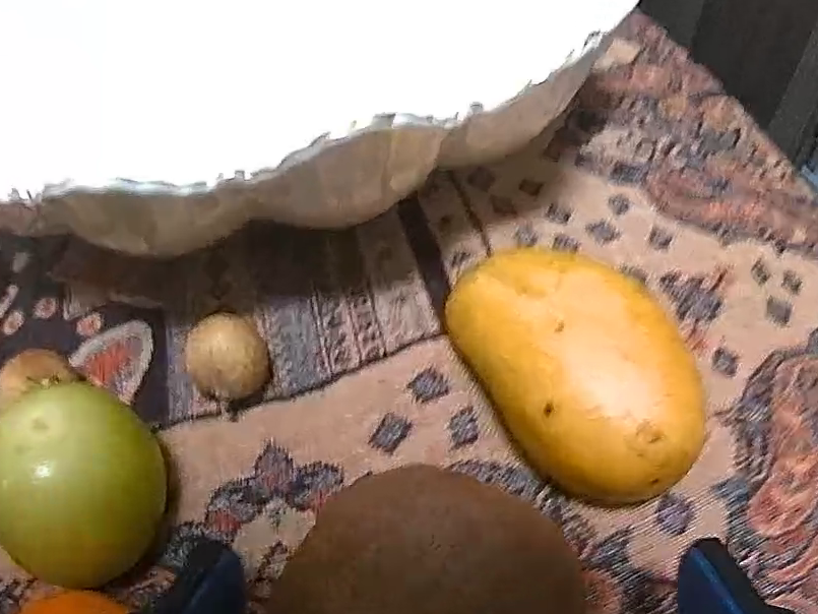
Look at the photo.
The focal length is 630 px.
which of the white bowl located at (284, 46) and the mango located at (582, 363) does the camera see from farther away white bowl
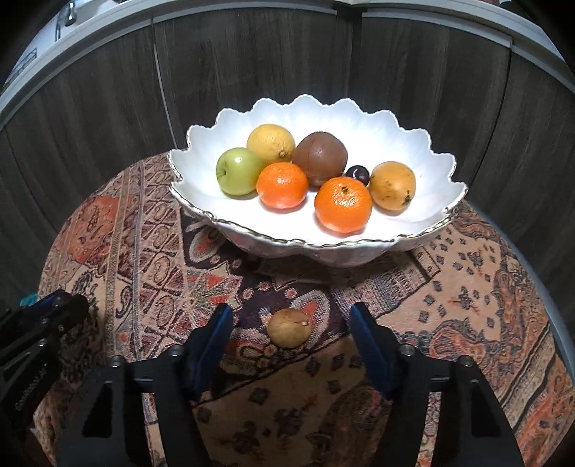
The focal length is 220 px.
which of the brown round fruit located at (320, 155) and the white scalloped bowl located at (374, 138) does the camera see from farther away white scalloped bowl
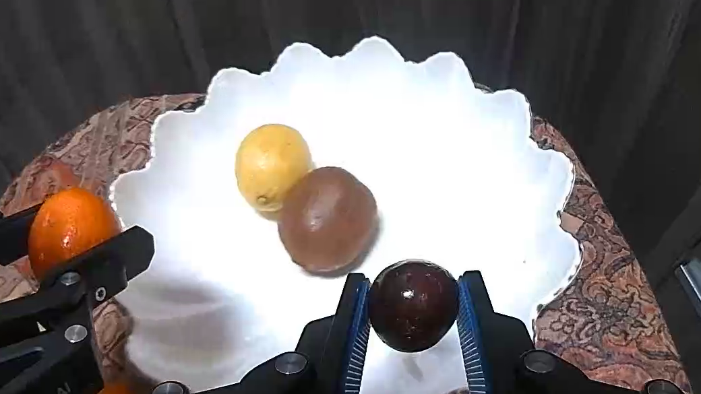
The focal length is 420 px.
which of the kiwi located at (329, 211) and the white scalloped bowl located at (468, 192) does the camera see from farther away white scalloped bowl
